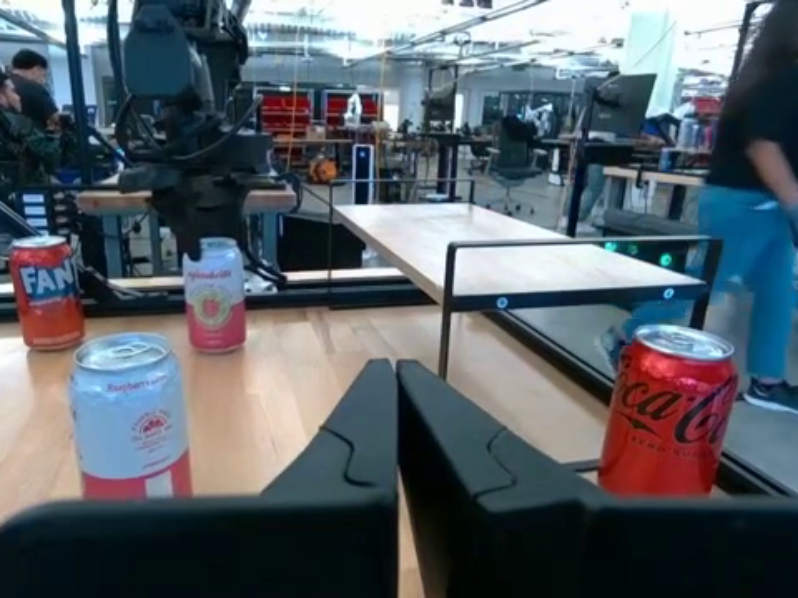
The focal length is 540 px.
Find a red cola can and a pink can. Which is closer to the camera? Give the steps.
Red cola can: pixel (677, 381), depth ≈ 31.3 cm
Pink can: pixel (215, 309), depth ≈ 58.6 cm
Compare the depths: 31.3 < 58.6
Closer to the camera: red cola can
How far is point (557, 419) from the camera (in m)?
0.478
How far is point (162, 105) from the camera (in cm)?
50.6
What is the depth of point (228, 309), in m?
0.591
